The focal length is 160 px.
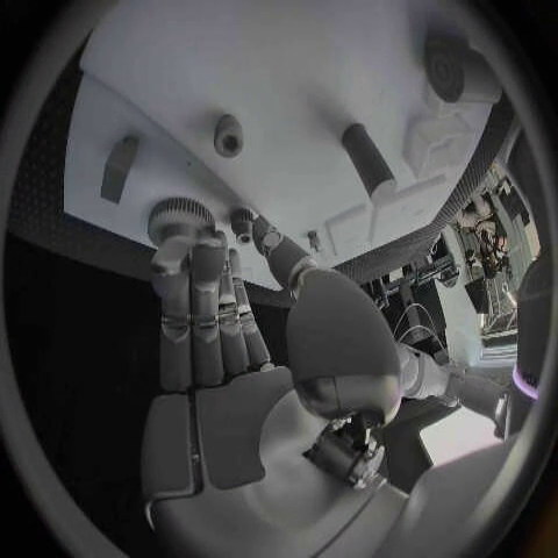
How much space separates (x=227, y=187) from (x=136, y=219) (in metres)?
0.086

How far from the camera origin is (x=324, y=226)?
7.25 inches

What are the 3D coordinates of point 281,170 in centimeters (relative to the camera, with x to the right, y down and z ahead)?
(0.5, -5.7, 9.4)

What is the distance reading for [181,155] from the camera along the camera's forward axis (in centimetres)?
7.6

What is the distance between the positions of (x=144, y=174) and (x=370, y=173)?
0.135 meters

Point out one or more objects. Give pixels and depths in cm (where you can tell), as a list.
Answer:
- small knob (242, 222): 12.5 cm
- block (115, 169)
- small ring (227, 138)
- dark peg (371, 157): 6.1 cm

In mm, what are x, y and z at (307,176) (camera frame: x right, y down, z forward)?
(24, -59, 104)

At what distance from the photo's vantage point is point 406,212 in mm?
171

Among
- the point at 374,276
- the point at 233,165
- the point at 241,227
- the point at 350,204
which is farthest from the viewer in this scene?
the point at 374,276

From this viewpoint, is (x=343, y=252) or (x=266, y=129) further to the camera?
(x=343, y=252)

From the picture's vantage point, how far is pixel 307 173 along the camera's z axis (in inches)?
4.00

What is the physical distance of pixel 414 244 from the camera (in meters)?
0.331

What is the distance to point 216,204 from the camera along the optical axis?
0.120 meters

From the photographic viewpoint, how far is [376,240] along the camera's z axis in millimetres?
247

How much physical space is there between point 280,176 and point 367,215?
0.435ft

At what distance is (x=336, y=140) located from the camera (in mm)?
77

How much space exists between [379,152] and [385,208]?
0.125 metres

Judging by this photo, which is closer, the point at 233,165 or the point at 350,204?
the point at 233,165
